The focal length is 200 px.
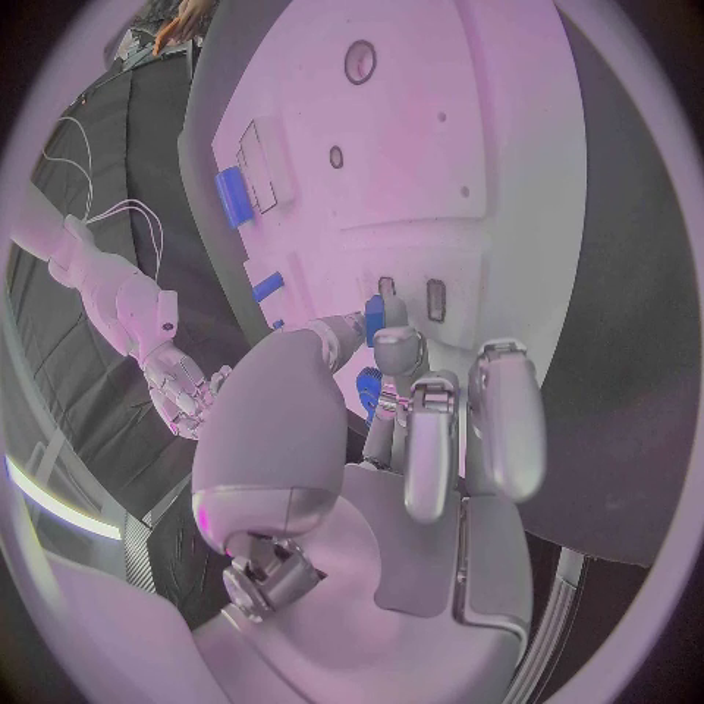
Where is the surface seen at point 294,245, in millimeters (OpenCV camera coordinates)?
(-65, -95, 193)

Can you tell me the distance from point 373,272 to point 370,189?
1.86 inches

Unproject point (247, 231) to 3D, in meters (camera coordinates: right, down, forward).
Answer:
(-0.164, -0.152, 0.251)

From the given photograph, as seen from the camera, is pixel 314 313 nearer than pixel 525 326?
No

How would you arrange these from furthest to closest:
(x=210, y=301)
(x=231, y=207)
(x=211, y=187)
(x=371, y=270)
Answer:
(x=210, y=301) > (x=211, y=187) > (x=231, y=207) > (x=371, y=270)

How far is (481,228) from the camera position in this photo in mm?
82

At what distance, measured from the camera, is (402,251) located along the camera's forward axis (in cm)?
11.5

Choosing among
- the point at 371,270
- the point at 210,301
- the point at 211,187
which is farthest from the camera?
the point at 210,301

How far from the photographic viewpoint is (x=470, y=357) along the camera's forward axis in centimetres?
12.6

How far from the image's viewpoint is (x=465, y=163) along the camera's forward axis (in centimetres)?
6.6

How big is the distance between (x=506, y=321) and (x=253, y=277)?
33.3 cm

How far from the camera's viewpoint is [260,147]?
0.12 m

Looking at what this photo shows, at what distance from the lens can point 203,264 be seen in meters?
0.81

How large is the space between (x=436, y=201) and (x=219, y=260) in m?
0.57

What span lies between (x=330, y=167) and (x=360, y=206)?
32 millimetres

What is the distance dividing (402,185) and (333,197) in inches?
2.18

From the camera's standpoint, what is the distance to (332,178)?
11.6 centimetres

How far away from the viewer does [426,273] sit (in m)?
0.11

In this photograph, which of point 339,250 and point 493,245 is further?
point 339,250

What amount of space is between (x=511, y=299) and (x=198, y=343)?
125.3 cm

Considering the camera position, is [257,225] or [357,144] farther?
[257,225]

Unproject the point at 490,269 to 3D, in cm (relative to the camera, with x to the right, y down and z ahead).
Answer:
(7.4, -3.8, 8.9)

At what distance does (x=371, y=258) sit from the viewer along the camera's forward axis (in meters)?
0.14
